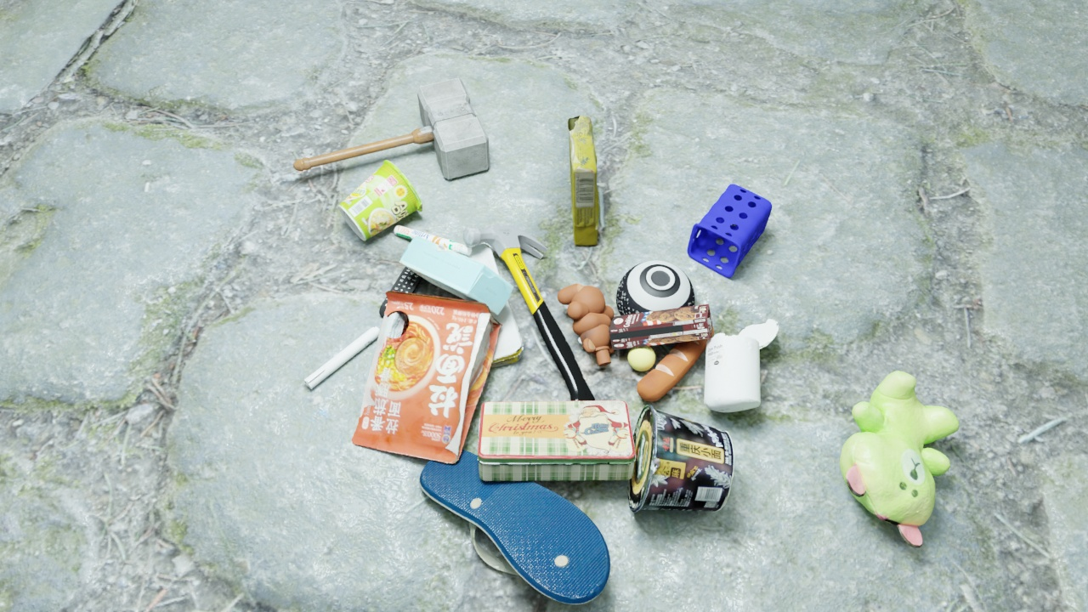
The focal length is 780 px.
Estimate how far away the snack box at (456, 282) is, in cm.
114.6
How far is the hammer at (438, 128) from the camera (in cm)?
132.9
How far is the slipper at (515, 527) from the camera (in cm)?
99.3
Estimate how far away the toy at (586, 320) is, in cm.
115.7
